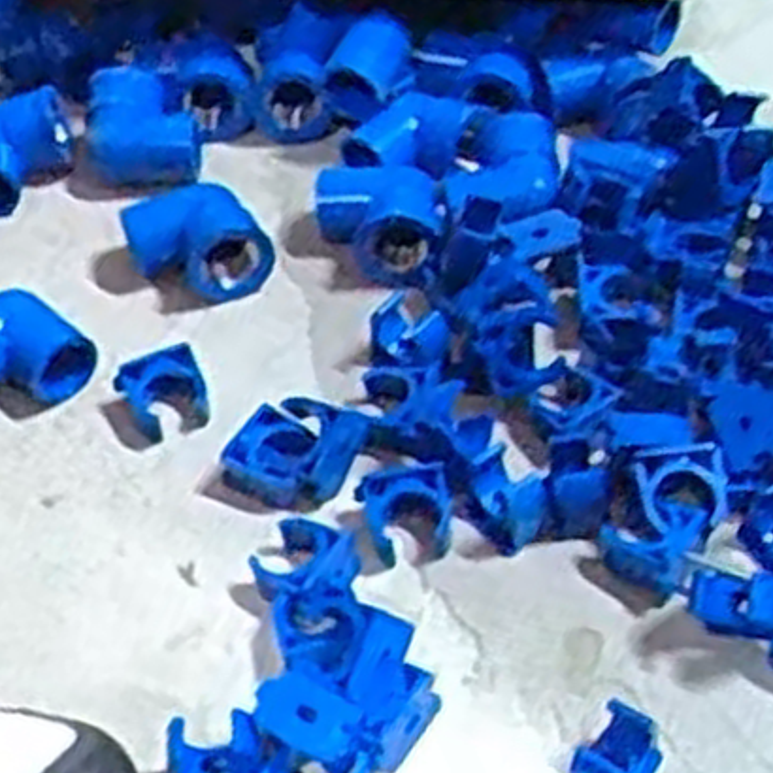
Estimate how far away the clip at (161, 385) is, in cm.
49.9
